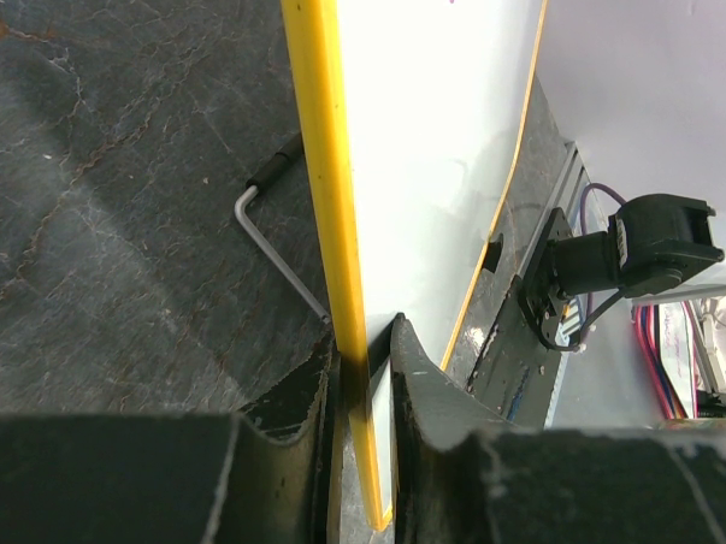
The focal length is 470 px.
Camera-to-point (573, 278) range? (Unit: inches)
approx. 19.3 inches
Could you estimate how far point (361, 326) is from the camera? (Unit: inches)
approx. 4.4 inches
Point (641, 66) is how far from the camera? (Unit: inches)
approx. 24.9 inches
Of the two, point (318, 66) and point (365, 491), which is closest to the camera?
point (318, 66)
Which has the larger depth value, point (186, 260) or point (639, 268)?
point (639, 268)
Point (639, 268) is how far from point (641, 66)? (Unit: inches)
approx. 14.4 inches
